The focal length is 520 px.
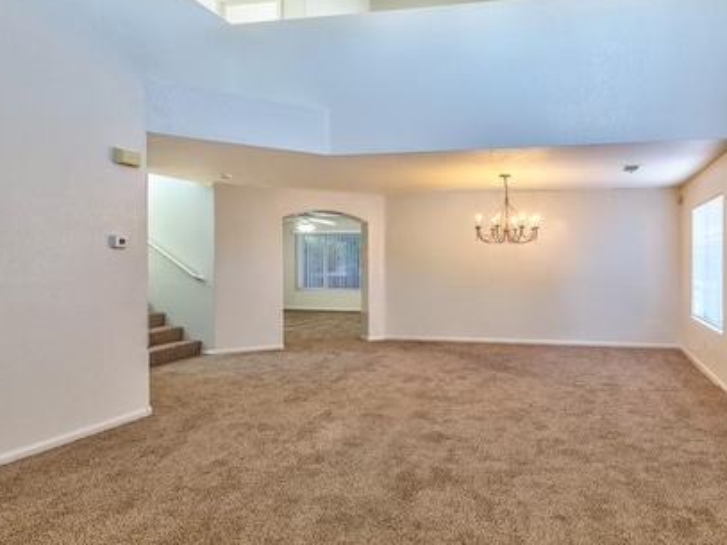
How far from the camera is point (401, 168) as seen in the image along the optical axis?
5.88 metres

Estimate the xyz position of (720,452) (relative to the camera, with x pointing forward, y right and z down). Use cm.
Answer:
(321, 232, 117)

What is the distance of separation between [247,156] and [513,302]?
4541 millimetres

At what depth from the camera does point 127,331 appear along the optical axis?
14.0 feet

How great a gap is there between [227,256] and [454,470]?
503cm

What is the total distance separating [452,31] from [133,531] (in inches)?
175

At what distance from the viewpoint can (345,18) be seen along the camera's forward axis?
16.3ft

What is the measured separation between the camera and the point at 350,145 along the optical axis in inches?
199

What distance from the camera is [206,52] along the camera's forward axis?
489cm

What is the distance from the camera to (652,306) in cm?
720

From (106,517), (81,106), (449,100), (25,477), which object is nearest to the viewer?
(106,517)

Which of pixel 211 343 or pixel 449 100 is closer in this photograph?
pixel 449 100

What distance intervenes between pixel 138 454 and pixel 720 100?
5.12m

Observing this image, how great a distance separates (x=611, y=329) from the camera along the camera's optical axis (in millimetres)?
7389

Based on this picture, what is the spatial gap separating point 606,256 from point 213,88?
18.6ft

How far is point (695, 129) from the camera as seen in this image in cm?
417

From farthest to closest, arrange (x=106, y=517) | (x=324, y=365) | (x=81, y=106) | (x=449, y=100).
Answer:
1. (x=324, y=365)
2. (x=449, y=100)
3. (x=81, y=106)
4. (x=106, y=517)

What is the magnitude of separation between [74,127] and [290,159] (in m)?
2.03

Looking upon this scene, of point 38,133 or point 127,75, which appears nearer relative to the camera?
point 38,133

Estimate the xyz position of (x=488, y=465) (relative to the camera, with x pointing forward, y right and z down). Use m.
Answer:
(3.15, 0.78, 1.19)

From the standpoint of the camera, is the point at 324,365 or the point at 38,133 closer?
the point at 38,133

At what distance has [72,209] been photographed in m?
3.81

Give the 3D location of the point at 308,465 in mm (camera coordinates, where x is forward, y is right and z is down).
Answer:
(3257, -330, 1194)
